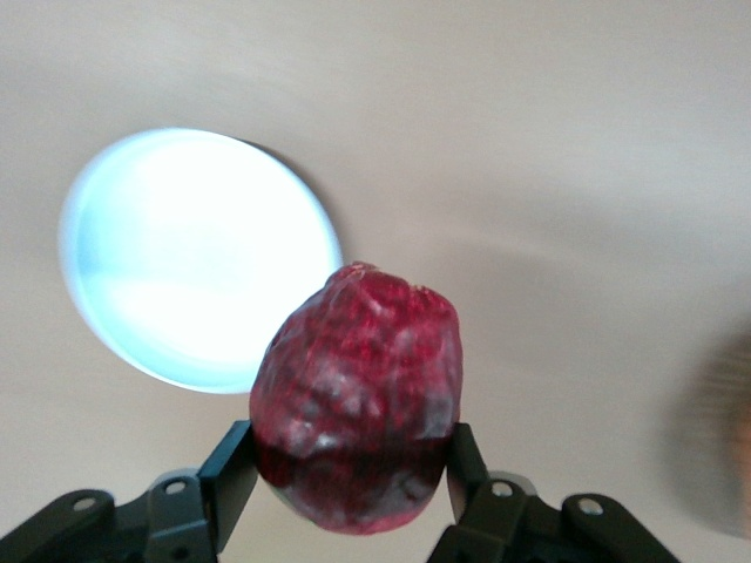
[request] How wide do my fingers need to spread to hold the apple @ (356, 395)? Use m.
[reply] 0.060 m
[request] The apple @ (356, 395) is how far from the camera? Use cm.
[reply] 12.0 cm
